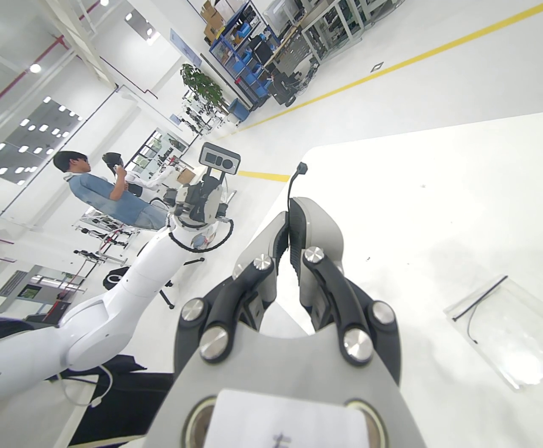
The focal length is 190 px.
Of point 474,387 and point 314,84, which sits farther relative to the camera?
point 314,84

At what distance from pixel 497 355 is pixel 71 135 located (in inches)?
326.48

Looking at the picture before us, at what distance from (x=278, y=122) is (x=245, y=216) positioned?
2052 millimetres

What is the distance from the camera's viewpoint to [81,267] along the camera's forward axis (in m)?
5.139

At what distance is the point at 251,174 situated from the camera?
3.033 m

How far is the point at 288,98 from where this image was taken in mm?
3637

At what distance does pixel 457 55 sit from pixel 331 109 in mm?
1218

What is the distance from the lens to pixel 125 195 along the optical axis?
2.089 meters

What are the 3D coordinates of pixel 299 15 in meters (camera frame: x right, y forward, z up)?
(0.213, 3.419, 3.500)

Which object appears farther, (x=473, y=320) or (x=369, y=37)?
(x=369, y=37)

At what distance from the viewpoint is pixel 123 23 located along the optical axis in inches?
195.67

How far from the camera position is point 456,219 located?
0.355 metres

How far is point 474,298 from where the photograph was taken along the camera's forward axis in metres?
0.287

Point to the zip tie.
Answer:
(301, 169)

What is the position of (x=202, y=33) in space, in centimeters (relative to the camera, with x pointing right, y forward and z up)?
(-186.9, 413.8, 385.5)

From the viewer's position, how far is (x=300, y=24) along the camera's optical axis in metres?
3.326

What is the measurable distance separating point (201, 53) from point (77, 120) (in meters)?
4.197

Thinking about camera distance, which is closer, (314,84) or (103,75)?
(314,84)
